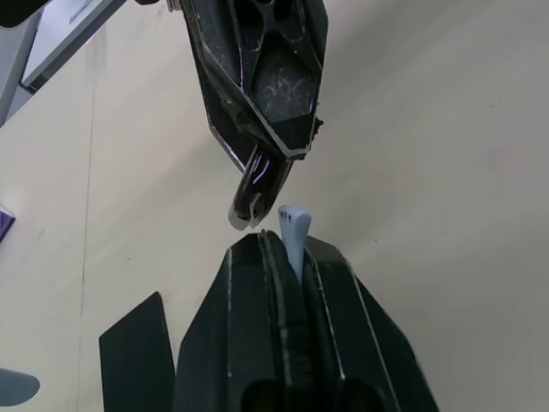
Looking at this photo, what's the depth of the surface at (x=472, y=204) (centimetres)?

It's roughly 16.9 cm from the lens.

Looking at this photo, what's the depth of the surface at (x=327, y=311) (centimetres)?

It's roughly 6.4 cm from the lens.

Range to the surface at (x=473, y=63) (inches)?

It's 7.9 in away.

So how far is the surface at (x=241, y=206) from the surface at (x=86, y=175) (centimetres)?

Approximately 35.1 cm.

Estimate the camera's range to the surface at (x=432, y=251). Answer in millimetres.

The camera is 168 mm from the surface at (x=432, y=251).

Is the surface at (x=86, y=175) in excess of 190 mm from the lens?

Yes.

